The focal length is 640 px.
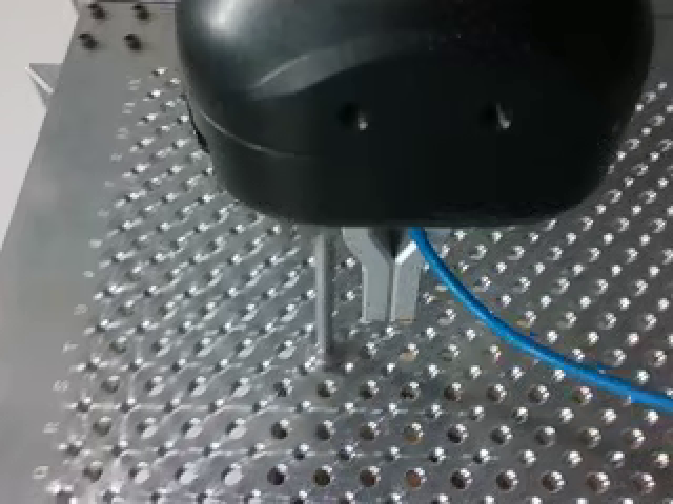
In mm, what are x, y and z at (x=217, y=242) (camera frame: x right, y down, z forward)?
(-64, -5, 344)

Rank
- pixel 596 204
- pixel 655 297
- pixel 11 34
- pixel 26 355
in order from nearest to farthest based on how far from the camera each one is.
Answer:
pixel 26 355
pixel 655 297
pixel 596 204
pixel 11 34

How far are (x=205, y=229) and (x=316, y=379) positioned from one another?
106 mm

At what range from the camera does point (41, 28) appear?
0.479 meters

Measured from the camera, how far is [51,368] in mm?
304

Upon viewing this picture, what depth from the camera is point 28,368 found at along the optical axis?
0.304 metres

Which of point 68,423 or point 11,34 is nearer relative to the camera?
point 68,423

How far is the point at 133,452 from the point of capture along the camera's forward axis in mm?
283

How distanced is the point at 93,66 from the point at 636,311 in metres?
0.353

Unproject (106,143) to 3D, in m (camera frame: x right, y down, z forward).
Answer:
(-0.135, -0.063, 0.379)

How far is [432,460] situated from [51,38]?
400 mm

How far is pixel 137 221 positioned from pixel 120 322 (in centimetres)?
6.1

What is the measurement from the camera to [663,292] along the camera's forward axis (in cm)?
32.9

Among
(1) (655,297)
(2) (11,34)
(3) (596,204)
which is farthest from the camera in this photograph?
(2) (11,34)

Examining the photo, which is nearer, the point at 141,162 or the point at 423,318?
the point at 423,318

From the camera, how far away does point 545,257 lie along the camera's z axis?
0.341 metres

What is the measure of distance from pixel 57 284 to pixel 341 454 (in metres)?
0.168

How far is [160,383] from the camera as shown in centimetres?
30.4

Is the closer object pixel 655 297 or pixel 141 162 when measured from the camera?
pixel 655 297

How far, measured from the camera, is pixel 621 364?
1.011 feet

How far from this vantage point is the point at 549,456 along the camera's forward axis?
284 millimetres

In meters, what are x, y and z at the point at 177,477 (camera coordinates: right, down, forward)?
(-0.069, 0.099, 0.278)

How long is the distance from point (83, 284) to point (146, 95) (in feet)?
0.443
